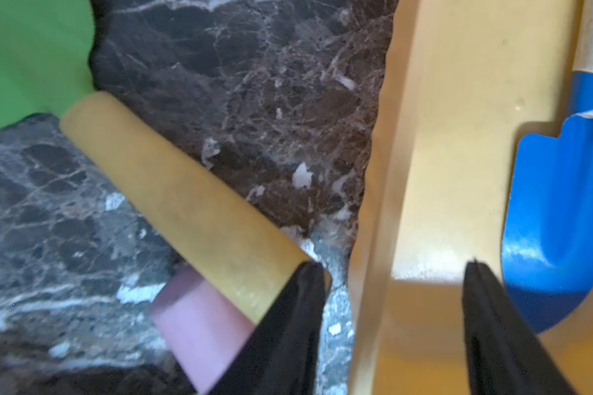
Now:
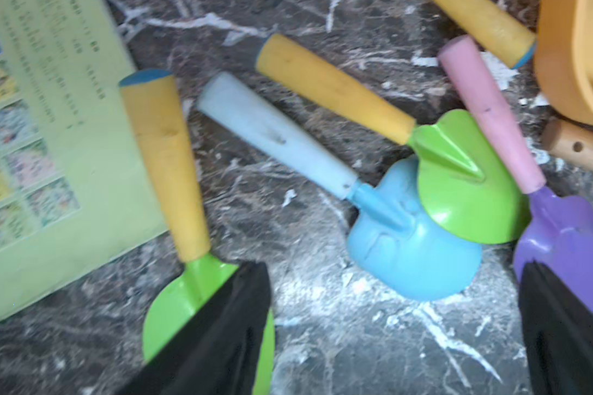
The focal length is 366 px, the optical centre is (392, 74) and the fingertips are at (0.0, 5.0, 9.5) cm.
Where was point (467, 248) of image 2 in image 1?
out of view
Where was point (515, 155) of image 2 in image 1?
out of view
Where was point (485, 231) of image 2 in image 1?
out of view
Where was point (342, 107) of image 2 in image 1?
out of view
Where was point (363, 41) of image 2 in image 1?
[3, 276]
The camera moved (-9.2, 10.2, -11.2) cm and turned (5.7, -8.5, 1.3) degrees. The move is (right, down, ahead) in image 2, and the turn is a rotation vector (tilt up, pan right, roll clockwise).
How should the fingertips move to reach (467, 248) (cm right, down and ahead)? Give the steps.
In image 1: out of view, so can't triangulate
Estimated depth ≈ 23.8 cm
Right of the camera ≈ 4.9 cm
Down from the camera ≈ 10.6 cm
Offset = (right, down, depth) - fingertips = (4.9, 10.6, 23.8) - (0.0, 5.0, 9.5) = (4.9, 5.6, 14.3) cm
Between the fingers? no
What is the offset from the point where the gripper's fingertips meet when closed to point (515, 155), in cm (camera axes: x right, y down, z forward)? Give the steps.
In image 1: out of view, so can't triangulate
Estimated depth ≈ 23.0 cm
Right of the camera ≈ 7.7 cm
Down from the camera ≈ 4.8 cm
Offset = (right, down, depth) - fingertips = (7.7, 4.8, 23.0) - (0.0, 5.0, 9.5) = (7.7, -0.2, 13.5) cm
Between the fingers? no
